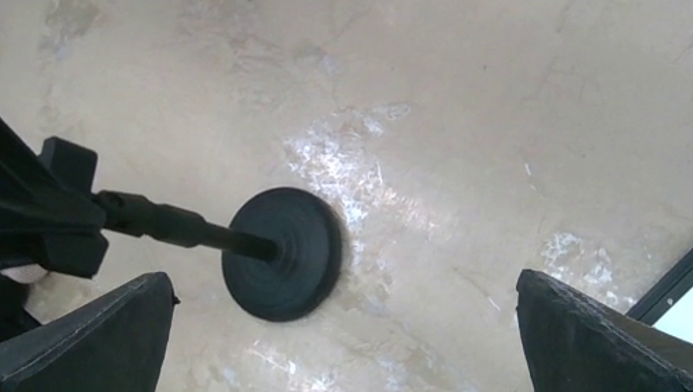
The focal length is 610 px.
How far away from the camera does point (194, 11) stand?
605mm

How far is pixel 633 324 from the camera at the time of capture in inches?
4.14

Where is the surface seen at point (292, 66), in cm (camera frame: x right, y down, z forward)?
(-4.8, -11.5, 54.2)

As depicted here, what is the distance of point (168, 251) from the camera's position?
0.556 meters

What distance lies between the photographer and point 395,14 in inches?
20.06

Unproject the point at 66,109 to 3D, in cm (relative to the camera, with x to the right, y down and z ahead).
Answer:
(-30.3, -9.3, 65.5)

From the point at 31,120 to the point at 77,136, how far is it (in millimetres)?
79

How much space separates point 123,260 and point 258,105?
198mm

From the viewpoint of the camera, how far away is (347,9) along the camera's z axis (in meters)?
0.530

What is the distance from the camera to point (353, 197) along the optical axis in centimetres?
48.9

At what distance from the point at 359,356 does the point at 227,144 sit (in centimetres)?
22.6

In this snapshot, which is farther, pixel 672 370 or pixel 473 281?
pixel 473 281

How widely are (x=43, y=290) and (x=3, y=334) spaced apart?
2.40 inches

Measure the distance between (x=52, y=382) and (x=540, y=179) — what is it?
390 mm

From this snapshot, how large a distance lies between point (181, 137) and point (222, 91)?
2.33 inches

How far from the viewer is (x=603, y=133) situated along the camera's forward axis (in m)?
0.420

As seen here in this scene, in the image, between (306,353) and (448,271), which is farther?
(306,353)

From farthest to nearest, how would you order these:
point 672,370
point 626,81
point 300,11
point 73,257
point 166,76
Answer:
point 166,76
point 300,11
point 626,81
point 73,257
point 672,370

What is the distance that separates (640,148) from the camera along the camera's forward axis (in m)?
0.408

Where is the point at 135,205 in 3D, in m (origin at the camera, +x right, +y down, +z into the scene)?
(-0.118, 0.006, 0.338)

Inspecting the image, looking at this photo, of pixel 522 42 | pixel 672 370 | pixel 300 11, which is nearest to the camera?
pixel 672 370

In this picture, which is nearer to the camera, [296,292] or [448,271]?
[448,271]

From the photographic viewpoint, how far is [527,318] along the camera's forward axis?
0.139 meters
